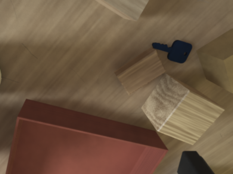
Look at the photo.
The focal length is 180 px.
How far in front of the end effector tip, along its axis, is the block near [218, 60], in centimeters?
10.3 centimeters.
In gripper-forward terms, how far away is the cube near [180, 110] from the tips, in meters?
0.085 meters.
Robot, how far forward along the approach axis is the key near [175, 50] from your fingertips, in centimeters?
13.1 centimeters.
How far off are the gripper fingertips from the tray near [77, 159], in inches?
6.7 inches.
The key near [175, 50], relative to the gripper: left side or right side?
Right.
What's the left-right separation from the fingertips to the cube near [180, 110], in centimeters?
Right by 8.6 centimeters.
